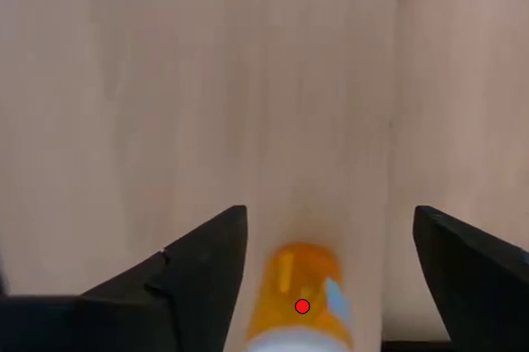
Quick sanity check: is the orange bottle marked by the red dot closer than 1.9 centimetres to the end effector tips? no
